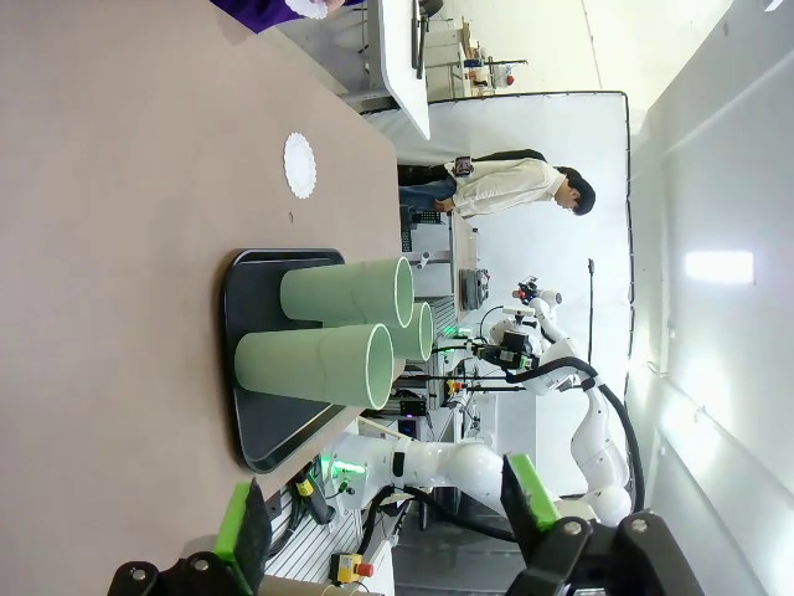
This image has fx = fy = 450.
### Jaw opening for the cups at (316, 363), in millimeters? Digits only.
70

### Work out which of the tray at (267, 440) and the coaster at (300, 165) is closer to the camera.
tray

### Compute the real length of the cups at (316, 363). In millimeters, please. Digits only.
172

